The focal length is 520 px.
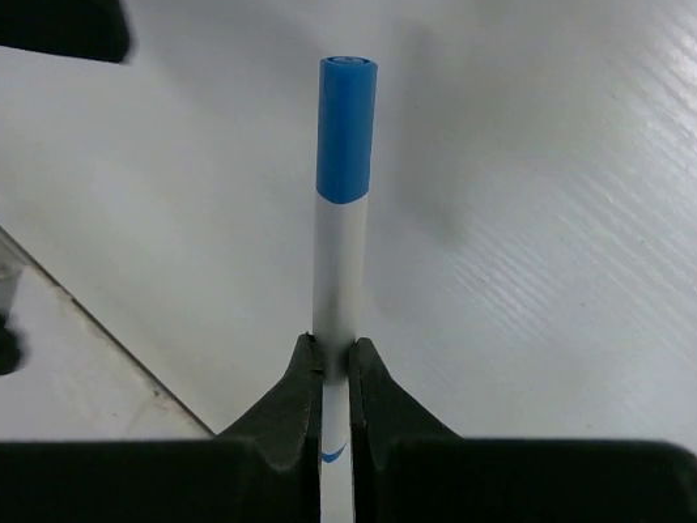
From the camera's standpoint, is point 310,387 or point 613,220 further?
point 613,220

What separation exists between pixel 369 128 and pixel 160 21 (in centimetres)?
17.3

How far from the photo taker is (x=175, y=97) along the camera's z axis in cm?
25.0

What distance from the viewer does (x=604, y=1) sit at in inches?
6.52

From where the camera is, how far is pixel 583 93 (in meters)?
0.178

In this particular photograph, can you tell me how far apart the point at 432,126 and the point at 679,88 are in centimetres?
8.3

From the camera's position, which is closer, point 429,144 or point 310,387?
point 310,387

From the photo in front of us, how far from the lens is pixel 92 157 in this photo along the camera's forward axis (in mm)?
289

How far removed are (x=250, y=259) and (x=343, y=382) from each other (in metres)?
0.140

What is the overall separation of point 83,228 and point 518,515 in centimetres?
33.6

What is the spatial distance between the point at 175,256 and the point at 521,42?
0.680 feet

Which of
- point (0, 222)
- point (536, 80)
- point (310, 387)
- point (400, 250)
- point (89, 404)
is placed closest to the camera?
point (310, 387)

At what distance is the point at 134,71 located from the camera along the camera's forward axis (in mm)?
254

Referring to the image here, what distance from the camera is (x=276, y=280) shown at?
0.268 metres

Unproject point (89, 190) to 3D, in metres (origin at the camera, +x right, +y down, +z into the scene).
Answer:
(-0.152, -0.042, 0.300)

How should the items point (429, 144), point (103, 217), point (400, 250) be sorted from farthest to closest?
point (103, 217) > point (400, 250) > point (429, 144)

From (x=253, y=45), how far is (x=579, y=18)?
0.424 feet

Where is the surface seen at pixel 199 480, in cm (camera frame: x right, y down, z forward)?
(-1.1, 1.6, 3.7)

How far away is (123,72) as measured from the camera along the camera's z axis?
25.7 centimetres

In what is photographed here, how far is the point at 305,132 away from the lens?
228 millimetres

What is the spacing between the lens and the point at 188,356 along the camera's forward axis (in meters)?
0.321

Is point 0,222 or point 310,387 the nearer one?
point 310,387

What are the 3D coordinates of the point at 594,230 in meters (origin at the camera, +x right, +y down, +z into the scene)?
(0.093, -0.012, 0.194)
